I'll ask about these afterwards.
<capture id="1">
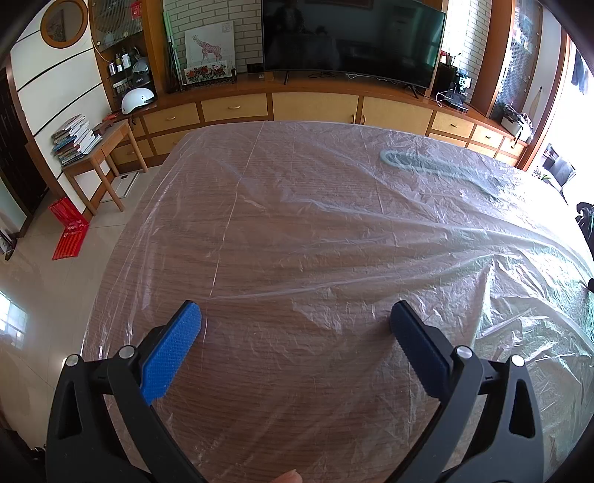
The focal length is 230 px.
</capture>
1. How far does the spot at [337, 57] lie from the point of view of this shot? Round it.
113 centimeters, roughly.
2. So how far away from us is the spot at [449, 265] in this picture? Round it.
Estimated at 12 centimeters.
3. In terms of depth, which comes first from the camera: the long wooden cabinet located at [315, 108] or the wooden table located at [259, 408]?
The wooden table, I think.
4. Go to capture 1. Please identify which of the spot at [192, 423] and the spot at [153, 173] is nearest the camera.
the spot at [192, 423]
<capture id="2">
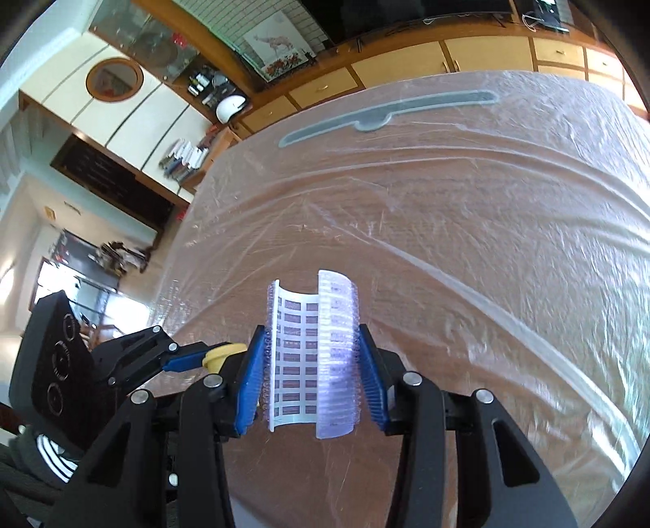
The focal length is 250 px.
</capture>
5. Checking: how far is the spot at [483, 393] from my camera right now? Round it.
About 6 centimeters from the camera.
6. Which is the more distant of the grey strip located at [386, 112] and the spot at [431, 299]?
The grey strip located at [386, 112] is the more distant one.
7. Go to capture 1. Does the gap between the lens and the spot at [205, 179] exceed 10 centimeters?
yes
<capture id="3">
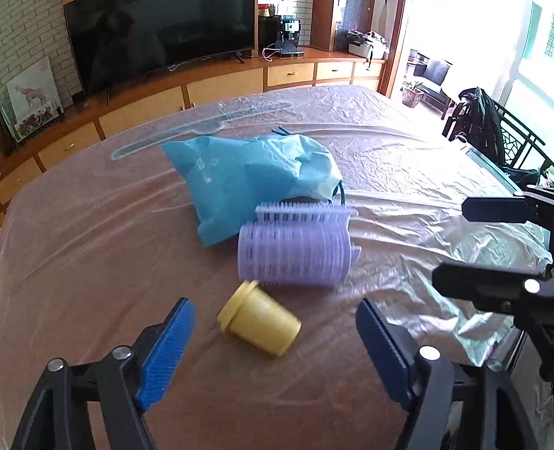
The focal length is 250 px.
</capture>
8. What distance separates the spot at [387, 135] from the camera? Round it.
Somewhere near 32 centimeters.
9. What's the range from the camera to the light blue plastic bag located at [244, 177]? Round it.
17 centimeters, roughly.
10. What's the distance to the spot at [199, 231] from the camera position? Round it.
About 17 centimeters from the camera.
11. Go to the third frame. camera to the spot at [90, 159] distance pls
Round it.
I'd estimate 28 centimeters.
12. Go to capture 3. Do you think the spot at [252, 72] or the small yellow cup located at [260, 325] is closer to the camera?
The small yellow cup located at [260, 325] sits closer.
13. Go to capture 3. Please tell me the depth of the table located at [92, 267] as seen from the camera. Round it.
About 17 centimeters.
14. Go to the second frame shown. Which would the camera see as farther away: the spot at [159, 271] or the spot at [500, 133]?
The spot at [159, 271] is the more distant one.
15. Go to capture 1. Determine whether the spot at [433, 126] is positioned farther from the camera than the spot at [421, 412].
yes
